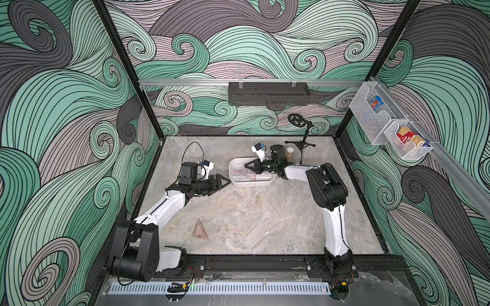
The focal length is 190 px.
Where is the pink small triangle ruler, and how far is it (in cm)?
(199, 231), 84.6 cm
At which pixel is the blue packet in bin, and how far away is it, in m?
(375, 104), 0.857 m
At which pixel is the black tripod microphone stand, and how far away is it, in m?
(298, 120), 0.980 m
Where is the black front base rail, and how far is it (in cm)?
(374, 264), 76.6 cm
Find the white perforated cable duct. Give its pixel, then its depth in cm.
(309, 286), 71.1 cm
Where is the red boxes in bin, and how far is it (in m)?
(405, 134), 0.677 m
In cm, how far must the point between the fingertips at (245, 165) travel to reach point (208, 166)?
23.6
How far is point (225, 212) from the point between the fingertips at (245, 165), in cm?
25.8
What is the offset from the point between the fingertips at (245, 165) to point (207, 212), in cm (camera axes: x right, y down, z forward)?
-18.5, 22.3, -8.4
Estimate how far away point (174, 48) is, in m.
0.86
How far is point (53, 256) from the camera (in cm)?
55.2
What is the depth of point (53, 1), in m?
0.56
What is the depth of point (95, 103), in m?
0.72
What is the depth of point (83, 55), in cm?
66.6
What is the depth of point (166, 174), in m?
1.05
